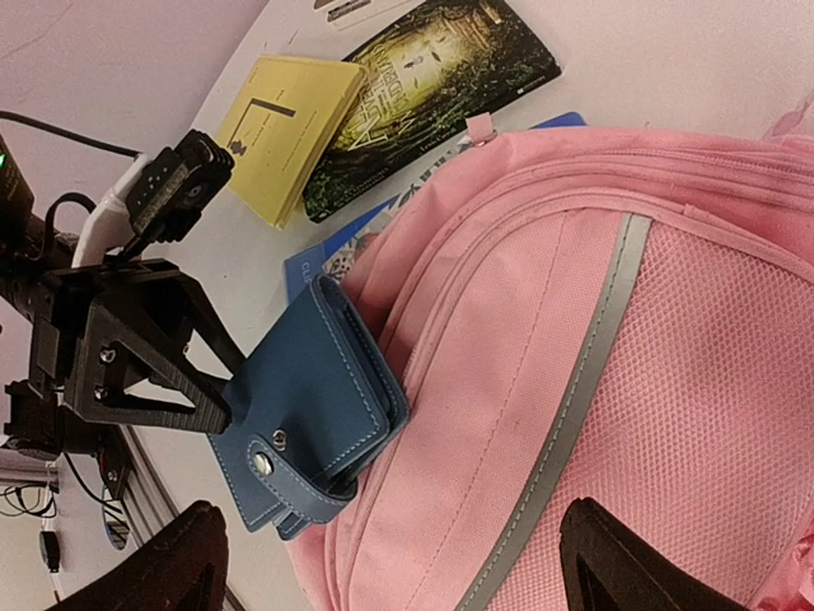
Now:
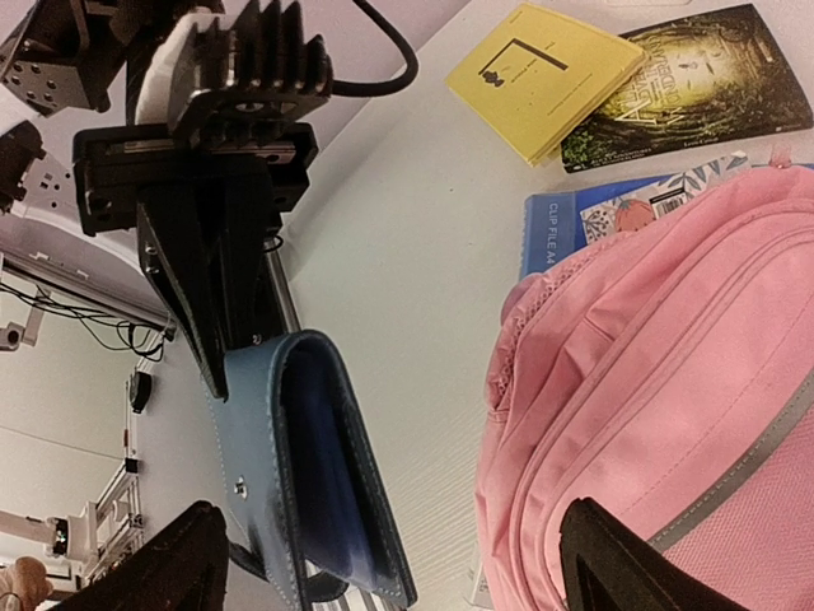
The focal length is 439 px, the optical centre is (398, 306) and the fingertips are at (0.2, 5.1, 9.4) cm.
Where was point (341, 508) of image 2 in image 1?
out of view
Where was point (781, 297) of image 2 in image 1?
[503, 310]
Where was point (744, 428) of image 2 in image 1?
[505, 480]
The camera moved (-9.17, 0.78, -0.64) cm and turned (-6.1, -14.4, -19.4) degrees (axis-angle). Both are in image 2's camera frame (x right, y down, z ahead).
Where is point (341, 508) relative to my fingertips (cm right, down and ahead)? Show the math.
In image 1: out of view, so can't triangulate
Depth: about 10.7 cm
Right of the camera: about -1.5 cm
Down from the camera: about 5.3 cm
Offset = (right, down, depth) - fingertips = (-1.5, 5.3, 10.7) - (0.2, 5.1, 9.4) = (-1.7, 0.2, 1.3) cm
Would closing now pinch that exact spot? maybe
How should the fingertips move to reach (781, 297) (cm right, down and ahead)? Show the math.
In image 1: (503, 310)
Lens distortion: too large to triangulate
Depth: about 13.3 cm
Right of the camera: about 15.8 cm
Down from the camera: about -0.4 cm
Offset = (right, down, depth) - fingertips = (15.8, -0.4, 13.3) - (0.2, 5.1, 9.4) = (15.6, -5.5, 3.9) cm
Would closing now pinch that exact spot? no
